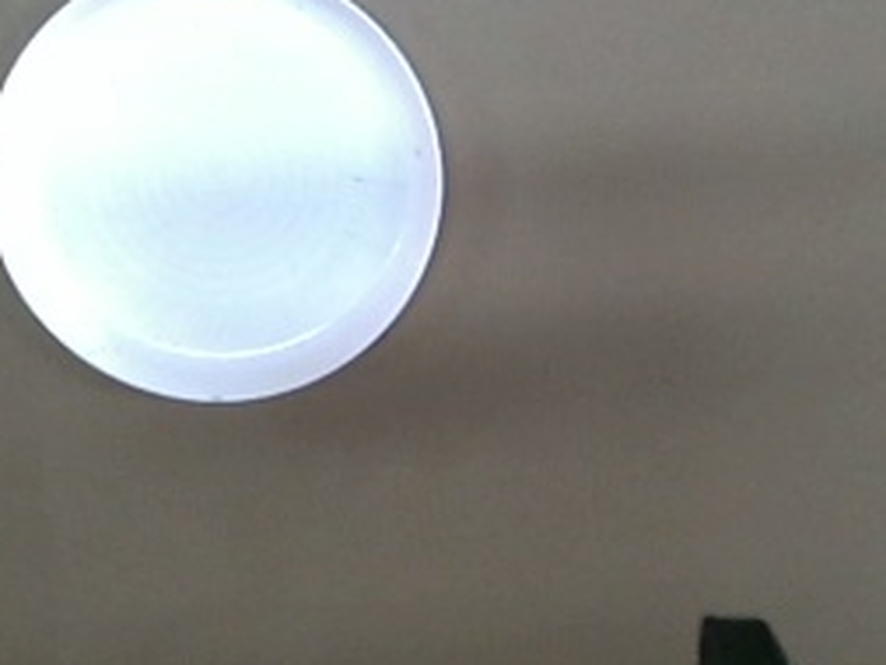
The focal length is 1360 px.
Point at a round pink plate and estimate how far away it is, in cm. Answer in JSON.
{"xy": [218, 176], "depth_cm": 56.4}
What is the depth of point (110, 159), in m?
0.562
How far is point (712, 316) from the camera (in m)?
0.579
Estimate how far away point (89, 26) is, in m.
0.546
